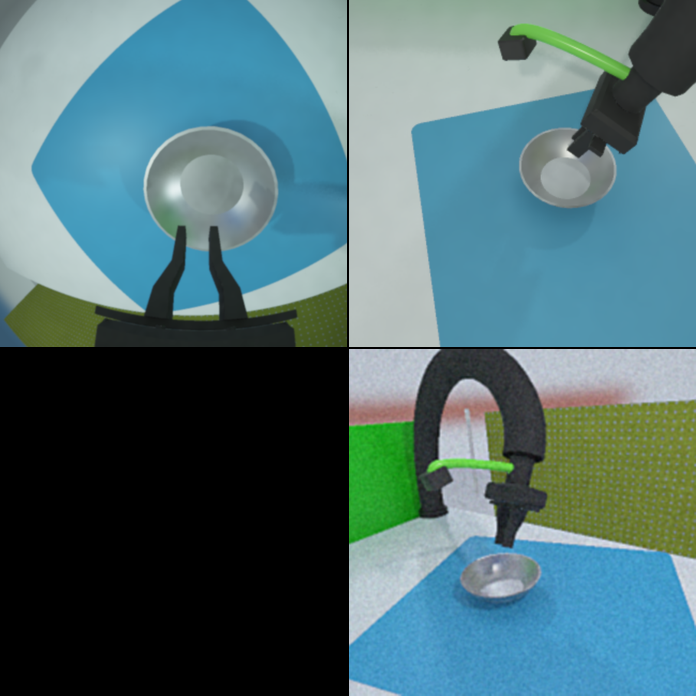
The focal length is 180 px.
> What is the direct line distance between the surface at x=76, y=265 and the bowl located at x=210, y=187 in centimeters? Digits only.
36.8
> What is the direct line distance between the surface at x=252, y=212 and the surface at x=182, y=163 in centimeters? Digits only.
9.4
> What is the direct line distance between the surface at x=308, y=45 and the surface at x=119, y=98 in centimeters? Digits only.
23.3
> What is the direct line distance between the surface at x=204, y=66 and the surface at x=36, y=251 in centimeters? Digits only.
62.2
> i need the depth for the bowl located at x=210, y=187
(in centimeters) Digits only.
20.1
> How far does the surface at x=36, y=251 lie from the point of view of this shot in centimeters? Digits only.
41.2
